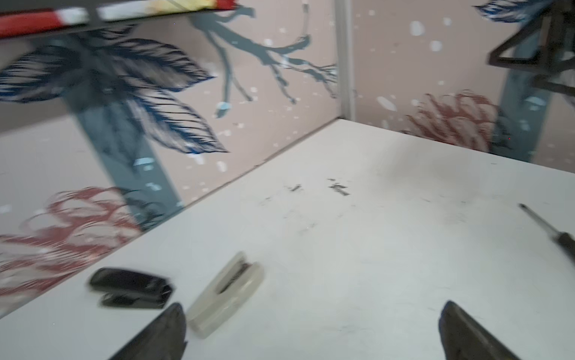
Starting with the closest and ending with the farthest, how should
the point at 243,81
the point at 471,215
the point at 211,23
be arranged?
the point at 471,215 → the point at 211,23 → the point at 243,81

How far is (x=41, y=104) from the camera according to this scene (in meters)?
0.409

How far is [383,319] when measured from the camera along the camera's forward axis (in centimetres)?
29.6

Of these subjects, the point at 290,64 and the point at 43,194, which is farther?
the point at 290,64

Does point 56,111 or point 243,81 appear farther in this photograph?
point 243,81

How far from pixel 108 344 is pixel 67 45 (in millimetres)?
403

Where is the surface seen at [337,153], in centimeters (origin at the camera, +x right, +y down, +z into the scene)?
(12.8, -6.5, 62.5)

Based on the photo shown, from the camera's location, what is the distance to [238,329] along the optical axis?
0.324 metres

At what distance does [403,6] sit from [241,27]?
390mm

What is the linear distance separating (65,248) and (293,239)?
0.396 metres

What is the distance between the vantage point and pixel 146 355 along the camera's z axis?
0.079 metres

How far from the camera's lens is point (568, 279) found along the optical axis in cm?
28.3

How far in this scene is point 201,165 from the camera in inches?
23.46

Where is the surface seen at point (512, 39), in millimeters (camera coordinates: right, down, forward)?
(256, -149, 257)

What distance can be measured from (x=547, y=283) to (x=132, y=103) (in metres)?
0.678

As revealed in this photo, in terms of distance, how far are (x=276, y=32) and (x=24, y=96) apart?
0.477 metres

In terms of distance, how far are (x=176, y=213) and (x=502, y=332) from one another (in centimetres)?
58.4

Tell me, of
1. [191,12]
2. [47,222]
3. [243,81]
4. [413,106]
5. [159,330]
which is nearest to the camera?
[159,330]

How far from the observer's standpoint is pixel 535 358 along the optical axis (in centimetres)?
23.5

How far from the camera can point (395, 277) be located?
33.3 centimetres

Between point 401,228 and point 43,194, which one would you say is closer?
point 401,228

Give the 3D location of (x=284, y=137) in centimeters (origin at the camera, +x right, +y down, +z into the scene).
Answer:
(-0.4, -11.6, 73.2)

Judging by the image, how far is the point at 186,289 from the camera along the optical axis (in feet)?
1.266
